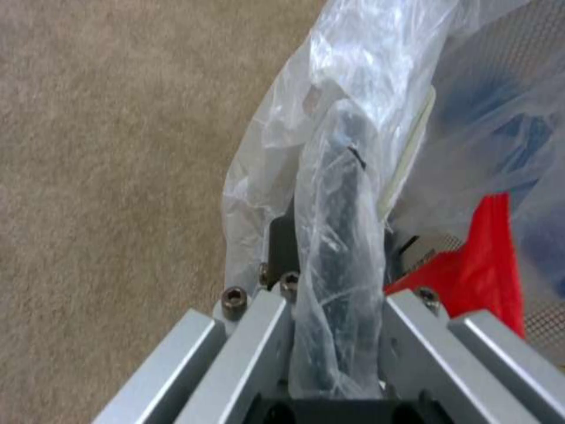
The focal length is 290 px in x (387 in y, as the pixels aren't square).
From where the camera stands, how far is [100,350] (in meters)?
0.29

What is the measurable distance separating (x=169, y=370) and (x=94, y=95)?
395 mm

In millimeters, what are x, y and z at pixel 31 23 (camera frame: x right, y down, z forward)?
(-324, -185, 367)

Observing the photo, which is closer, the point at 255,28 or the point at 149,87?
the point at 149,87

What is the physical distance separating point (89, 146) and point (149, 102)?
0.279ft

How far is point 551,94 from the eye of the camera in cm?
15.9

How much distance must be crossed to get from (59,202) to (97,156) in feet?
0.18

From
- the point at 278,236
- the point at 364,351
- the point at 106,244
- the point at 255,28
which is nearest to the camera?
the point at 364,351

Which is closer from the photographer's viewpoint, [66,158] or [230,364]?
[230,364]

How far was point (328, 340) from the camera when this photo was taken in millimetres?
90

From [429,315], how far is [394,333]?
0.01 meters

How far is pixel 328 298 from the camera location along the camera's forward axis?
92mm

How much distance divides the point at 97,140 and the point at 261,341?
0.37 metres

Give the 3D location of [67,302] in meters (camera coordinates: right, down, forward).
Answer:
(-0.226, 0.070, 0.298)

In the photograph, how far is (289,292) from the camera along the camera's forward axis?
4.06 inches

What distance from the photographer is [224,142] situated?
40.1cm

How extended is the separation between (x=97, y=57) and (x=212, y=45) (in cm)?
15.6

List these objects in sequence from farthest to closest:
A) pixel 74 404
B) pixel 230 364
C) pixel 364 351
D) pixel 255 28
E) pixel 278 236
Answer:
pixel 255 28
pixel 74 404
pixel 278 236
pixel 364 351
pixel 230 364

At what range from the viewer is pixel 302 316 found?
0.09m

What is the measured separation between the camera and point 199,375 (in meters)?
0.07

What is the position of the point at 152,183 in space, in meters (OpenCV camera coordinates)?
(-0.163, -0.029, 0.357)

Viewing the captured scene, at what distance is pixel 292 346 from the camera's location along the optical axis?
9.7 centimetres

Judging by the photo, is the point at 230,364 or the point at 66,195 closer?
the point at 230,364
